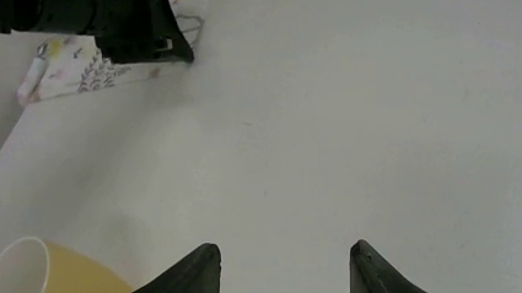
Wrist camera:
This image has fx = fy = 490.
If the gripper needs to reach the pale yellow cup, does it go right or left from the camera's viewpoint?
left
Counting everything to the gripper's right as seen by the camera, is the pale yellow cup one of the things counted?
no
